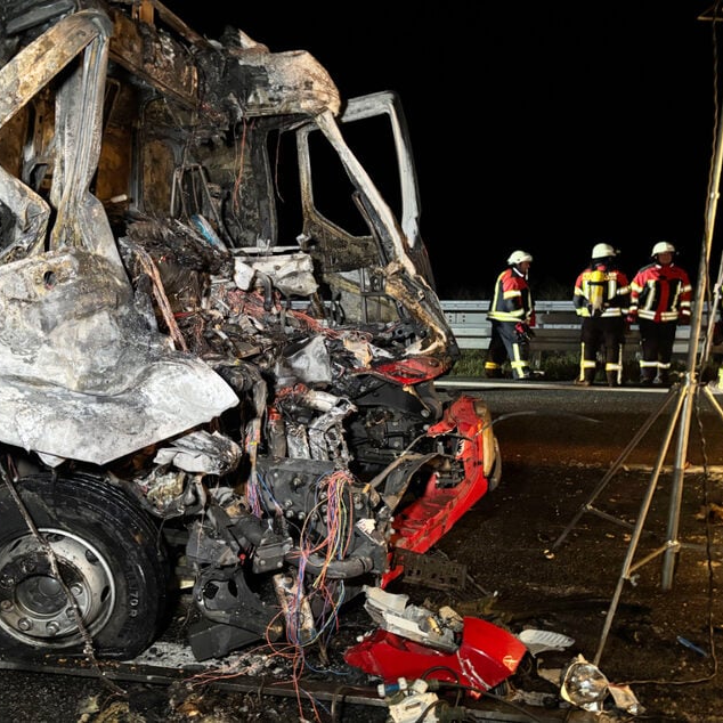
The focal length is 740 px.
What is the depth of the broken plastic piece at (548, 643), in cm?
316.6
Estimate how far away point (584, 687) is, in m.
2.857
